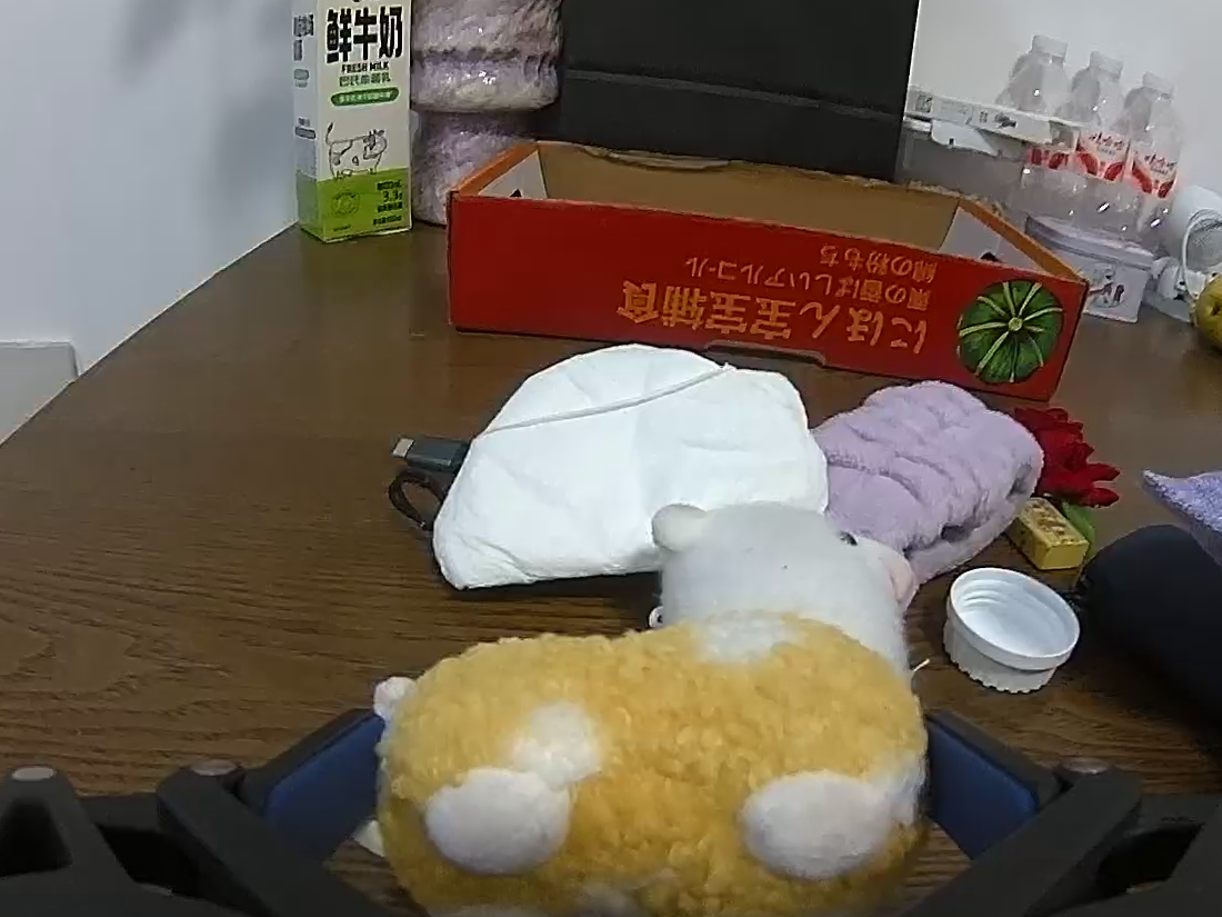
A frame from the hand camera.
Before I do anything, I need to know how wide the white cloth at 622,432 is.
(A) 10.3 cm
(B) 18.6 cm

(A) 10.3 cm

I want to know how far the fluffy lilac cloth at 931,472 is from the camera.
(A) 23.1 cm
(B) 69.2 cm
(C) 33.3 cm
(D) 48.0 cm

(A) 23.1 cm

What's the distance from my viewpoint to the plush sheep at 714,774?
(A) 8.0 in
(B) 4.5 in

(B) 4.5 in

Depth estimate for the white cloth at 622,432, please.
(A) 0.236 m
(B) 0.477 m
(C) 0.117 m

(A) 0.236 m

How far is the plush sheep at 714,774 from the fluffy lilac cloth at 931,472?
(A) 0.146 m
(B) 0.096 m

(A) 0.146 m

